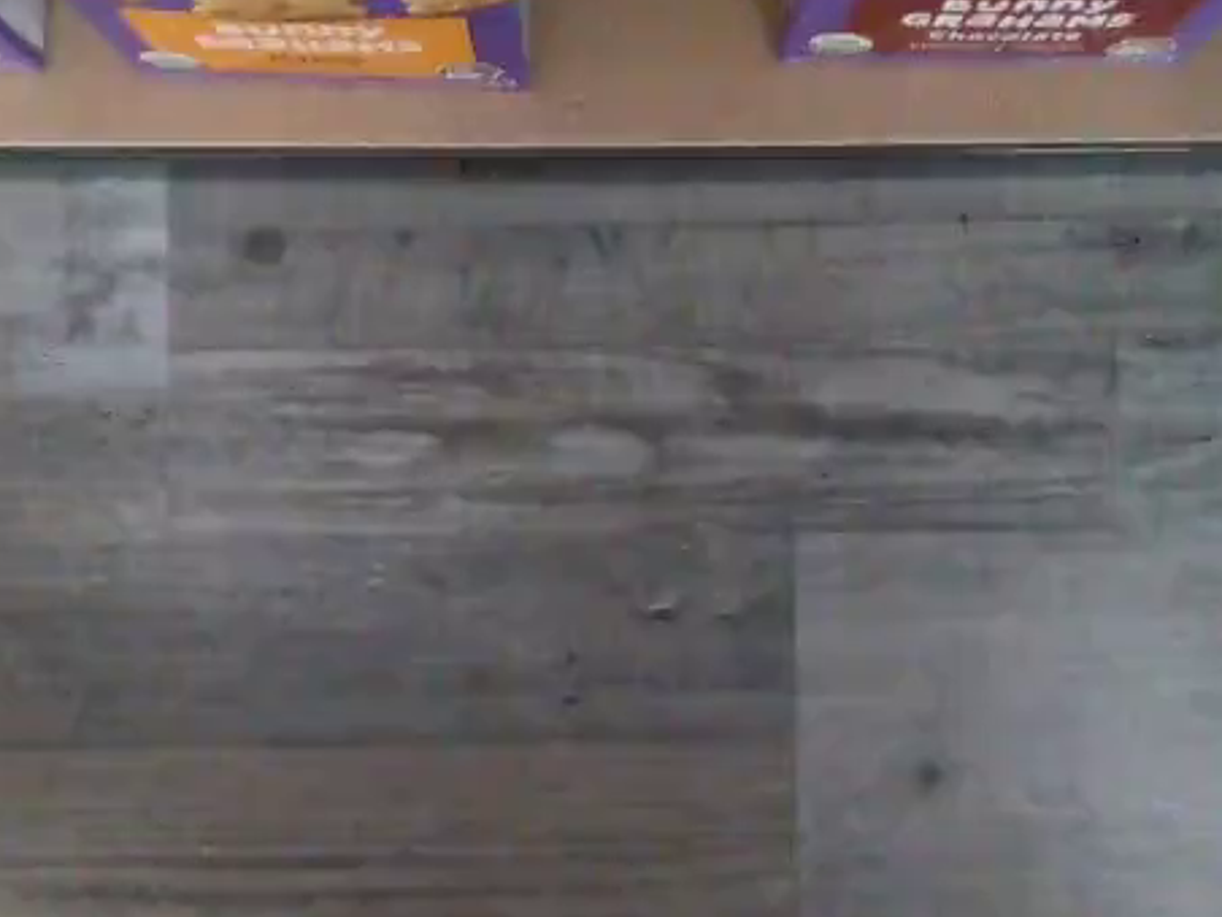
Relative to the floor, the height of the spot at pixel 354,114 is 69 millimetres.
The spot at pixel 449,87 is 74 millimetres above the floor.
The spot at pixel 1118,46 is 95 millimetres above the floor.
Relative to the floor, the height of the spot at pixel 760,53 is 69 millimetres.
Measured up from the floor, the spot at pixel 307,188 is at 0 millimetres.
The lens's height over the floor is 643 millimetres.
